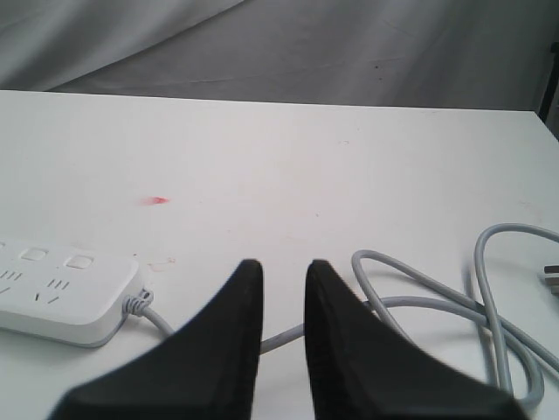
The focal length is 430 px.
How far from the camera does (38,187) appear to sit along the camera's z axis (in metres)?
0.488

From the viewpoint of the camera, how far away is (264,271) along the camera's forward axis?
37.4 centimetres

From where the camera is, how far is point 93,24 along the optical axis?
1177mm

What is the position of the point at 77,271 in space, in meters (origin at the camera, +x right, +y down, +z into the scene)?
(-0.155, 0.062, 0.333)

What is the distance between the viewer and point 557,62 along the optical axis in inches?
44.40

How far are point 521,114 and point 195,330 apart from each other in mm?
681

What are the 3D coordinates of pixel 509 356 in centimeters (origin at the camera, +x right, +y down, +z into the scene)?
(16.2, 11.6, 30.6)

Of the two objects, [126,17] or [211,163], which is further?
[126,17]

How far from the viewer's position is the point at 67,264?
0.340 m

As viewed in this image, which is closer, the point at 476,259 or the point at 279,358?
the point at 279,358

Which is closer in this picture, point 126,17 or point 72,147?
point 72,147

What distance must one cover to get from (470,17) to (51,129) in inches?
39.97

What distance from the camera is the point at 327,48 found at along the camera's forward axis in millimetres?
1175

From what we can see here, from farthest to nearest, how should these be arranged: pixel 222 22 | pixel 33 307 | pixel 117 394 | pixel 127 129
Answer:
1. pixel 222 22
2. pixel 127 129
3. pixel 33 307
4. pixel 117 394

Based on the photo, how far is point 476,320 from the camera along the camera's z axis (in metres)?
0.323

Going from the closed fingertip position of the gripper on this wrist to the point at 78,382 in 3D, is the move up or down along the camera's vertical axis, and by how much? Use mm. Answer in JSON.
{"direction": "down", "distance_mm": 94}

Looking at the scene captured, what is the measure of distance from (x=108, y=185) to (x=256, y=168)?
0.556ft

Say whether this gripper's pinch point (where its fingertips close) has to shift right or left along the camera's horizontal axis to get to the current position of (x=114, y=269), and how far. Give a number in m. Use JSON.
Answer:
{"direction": "left", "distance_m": 0.129}

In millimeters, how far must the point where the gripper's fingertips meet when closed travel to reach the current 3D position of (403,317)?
242

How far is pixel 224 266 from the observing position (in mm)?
381

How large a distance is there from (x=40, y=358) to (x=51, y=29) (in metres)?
1.141

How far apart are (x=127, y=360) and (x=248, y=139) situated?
0.341 m

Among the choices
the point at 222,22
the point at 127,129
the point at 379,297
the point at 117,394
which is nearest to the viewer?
the point at 117,394

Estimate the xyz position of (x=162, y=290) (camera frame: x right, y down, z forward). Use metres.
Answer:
(-0.097, 0.082, 0.358)

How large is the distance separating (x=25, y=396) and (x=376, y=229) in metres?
0.310

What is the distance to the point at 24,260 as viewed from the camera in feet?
1.133

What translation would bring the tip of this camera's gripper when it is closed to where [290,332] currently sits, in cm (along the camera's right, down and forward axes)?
(0.6, 6.6, 18.3)
